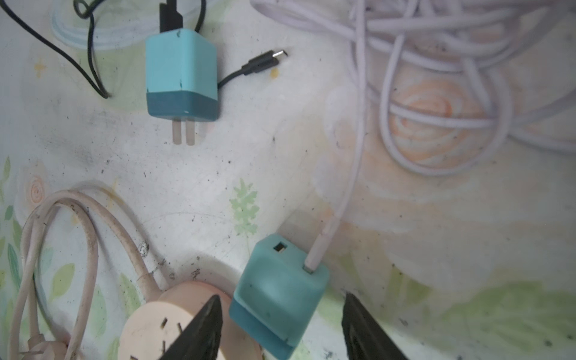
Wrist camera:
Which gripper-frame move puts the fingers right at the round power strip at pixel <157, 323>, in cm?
7.9 cm left, 3.9 cm down and 1.4 cm forward

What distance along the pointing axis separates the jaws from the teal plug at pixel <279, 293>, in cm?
0.6 cm

